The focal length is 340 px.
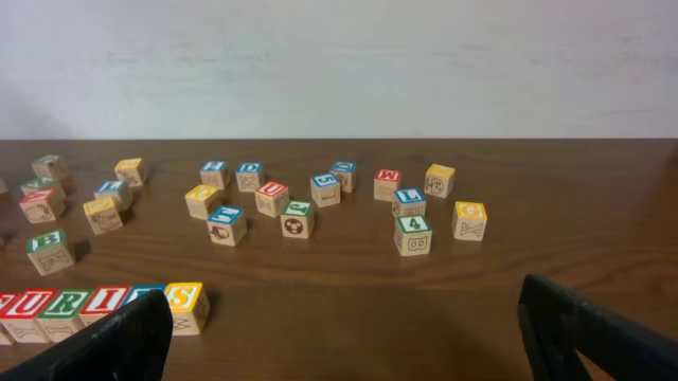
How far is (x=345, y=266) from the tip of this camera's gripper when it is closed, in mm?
256

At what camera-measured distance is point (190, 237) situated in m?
0.39

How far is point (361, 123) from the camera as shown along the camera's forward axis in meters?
0.61

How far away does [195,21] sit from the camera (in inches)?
21.15

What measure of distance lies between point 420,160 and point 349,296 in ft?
0.98

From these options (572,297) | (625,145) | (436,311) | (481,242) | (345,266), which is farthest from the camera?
(625,145)

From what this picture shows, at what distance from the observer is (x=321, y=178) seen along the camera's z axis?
438mm

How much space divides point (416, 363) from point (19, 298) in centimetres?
32.4

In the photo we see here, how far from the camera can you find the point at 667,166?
0.51m

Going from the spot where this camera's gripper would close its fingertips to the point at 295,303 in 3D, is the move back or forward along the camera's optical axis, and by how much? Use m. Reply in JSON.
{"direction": "forward", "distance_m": 0.212}

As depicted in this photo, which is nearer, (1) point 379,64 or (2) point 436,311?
(2) point 436,311

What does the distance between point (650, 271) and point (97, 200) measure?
0.60 m

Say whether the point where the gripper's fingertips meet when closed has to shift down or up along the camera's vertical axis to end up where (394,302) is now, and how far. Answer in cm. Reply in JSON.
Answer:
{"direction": "down", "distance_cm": 6.6}

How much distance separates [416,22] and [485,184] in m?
0.27

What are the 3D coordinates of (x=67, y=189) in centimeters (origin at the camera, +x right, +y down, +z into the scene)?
(-38.7, 0.1, 49.1)

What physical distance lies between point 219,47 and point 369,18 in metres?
0.24

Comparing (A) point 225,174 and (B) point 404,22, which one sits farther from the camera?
(B) point 404,22

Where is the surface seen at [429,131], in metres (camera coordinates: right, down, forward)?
(0.168, -0.102, 0.613)

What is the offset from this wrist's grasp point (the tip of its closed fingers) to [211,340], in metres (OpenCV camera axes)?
(-0.101, 0.088, 0.183)

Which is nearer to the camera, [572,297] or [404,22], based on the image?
[572,297]

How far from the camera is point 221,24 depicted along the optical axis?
53.8 cm

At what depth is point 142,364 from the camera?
82 mm

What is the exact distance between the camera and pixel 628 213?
410 millimetres

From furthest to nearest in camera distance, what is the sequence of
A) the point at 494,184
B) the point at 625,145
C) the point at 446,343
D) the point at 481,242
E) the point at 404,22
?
the point at 625,145
the point at 404,22
the point at 494,184
the point at 481,242
the point at 446,343

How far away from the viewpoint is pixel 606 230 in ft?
1.26

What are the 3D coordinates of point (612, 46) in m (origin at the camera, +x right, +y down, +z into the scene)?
(0.430, -0.222, 0.527)

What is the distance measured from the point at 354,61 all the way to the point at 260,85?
0.16 metres
